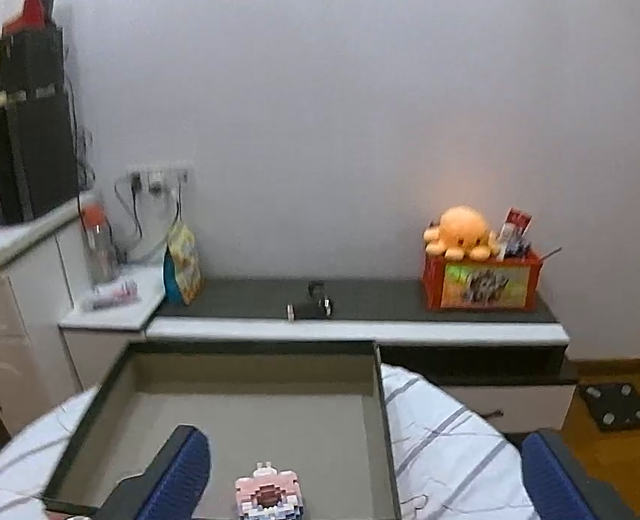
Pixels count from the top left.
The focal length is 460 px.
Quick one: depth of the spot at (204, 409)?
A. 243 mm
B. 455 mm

B

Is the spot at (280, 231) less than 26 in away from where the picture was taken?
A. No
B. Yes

A

